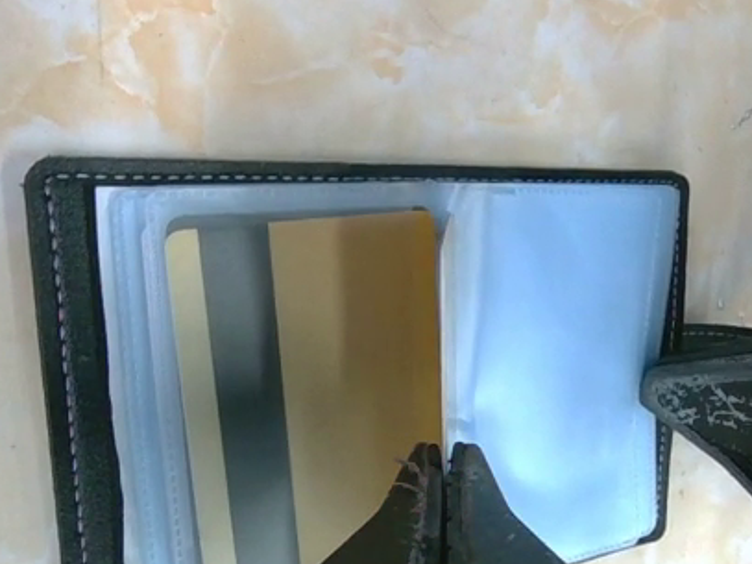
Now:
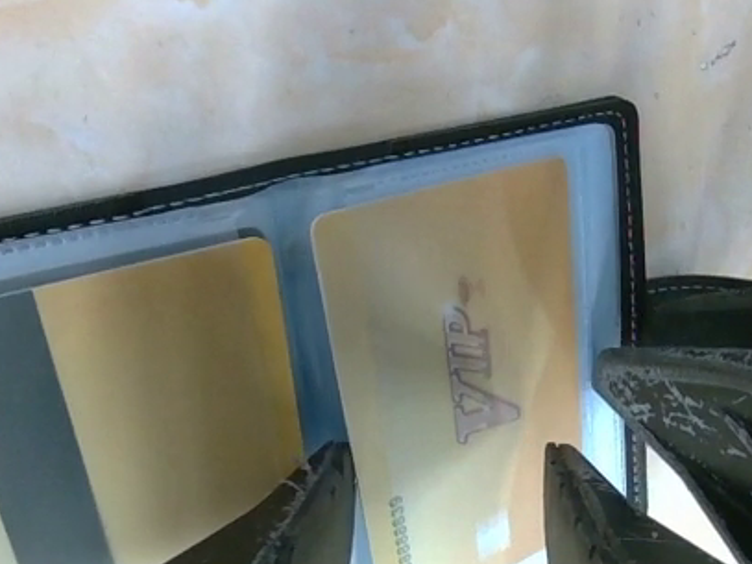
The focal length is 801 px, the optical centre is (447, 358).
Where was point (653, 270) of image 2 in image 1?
[701, 288]
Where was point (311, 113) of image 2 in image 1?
[465, 161]
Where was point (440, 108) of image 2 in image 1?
[552, 158]
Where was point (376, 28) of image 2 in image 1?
[509, 98]
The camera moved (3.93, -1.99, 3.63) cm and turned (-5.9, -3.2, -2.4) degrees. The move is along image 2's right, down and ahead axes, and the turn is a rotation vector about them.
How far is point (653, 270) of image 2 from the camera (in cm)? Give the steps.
Same point in image 1: (701, 288)
Lens distortion: small
With the camera's turn undone = (701, 288) rotated by (5.9, 3.2, 2.4) degrees = (760, 214)
Parallax in x = 760 - 653 = 107 px
Pixels from centre = 760 - 447 = 313 px
Depth = (focal length · move right - pixels from centre · move ahead) / parallax = (801 · 3.93 - 313 · 3.63) / 107 = (3147.93 - 1136.19) / 107 = 2011.74 / 107 = 18.8 cm
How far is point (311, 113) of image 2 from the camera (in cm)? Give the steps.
Same point in image 1: (465, 161)
Lens distortion: small
With the camera's turn undone = (465, 161) rotated by (5.9, 3.2, 2.4) degrees = (521, 72)
Parallax in x = 521 - 311 = 210 px
Pixels from centre = 521 - 447 = 74 px
Depth = (focal length · move right - pixels from centre · move ahead) / parallax = (801 · 3.93 - 74 · 3.63) / 210 = (3147.93 - 268.62) / 210 = 2879.31 / 210 = 13.7 cm
